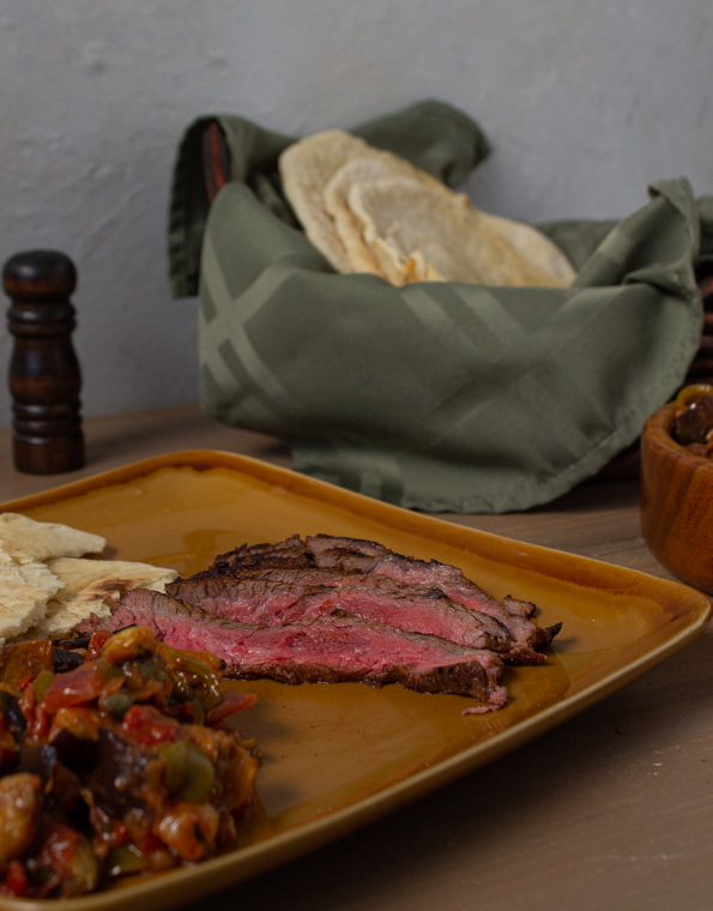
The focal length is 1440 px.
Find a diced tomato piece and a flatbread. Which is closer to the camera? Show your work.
Diced tomato piece: at (74, 687), depth ≈ 38.0 cm
Flatbread: at (406, 221), depth ≈ 74.5 cm
Depths: 38.0 < 74.5
Answer: diced tomato piece
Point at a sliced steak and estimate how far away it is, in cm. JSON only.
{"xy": [316, 650], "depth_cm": 45.8}
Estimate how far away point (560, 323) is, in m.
0.625
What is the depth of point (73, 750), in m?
0.368
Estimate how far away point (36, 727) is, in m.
0.384
